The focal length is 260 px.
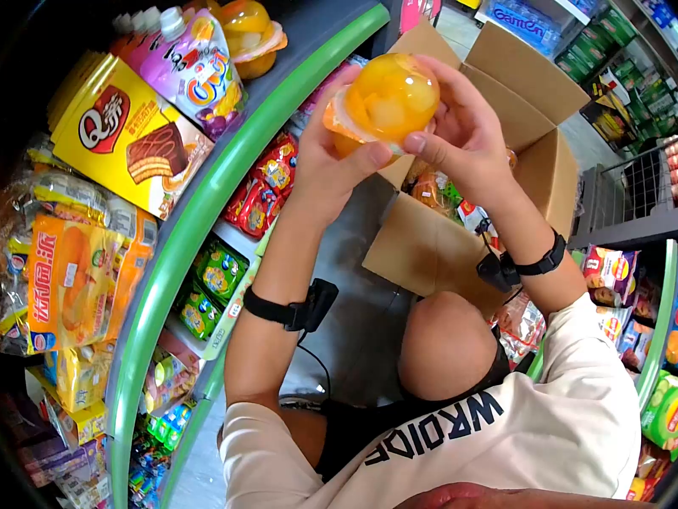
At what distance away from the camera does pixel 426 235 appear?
1.481 feet

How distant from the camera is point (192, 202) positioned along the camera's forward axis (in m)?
0.258

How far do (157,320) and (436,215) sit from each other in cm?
46.5

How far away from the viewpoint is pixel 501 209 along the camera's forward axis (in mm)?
210

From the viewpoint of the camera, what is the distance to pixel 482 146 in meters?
0.177

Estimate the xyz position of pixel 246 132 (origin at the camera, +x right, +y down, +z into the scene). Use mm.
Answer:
(-111, -144, 271)

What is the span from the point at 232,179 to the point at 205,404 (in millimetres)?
572

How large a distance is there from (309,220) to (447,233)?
0.987 feet

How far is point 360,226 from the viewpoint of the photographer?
71.5 cm

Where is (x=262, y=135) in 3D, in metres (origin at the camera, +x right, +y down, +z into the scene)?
(-0.094, -0.143, 0.283)

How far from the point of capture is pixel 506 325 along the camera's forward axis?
0.584 metres

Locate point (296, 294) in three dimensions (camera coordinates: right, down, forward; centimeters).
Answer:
(-4.7, 4.4, 28.6)

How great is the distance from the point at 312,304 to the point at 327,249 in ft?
1.307

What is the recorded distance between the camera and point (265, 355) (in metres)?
0.271

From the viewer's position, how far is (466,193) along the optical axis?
0.202 m

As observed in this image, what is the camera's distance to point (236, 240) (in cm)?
46.4

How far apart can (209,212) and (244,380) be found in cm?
19.7
